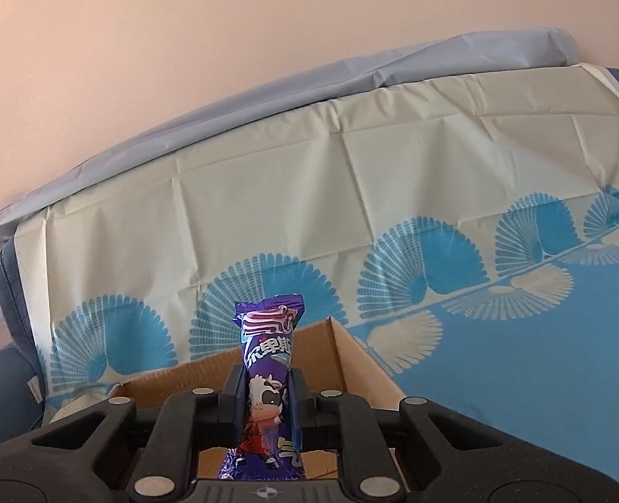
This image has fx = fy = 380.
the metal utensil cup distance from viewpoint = metal utensil cup not visible
